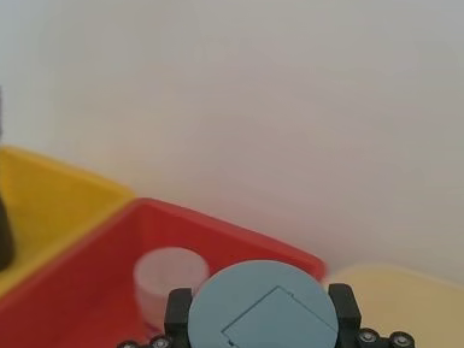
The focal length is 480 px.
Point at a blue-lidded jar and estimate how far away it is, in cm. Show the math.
Pixel: (263, 322)
Endpoints: (189, 337), (338, 326)
Apparent size = sqrt((338 - 189)^2 + (337 - 326)^2) = 149 px
Actual size: about 4.6 cm
Depth = focal length * actual size / apparent size = 480 * 4.6 / 149 = 14.8 cm
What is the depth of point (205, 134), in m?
0.418
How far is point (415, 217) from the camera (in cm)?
35.2
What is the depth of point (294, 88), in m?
0.352
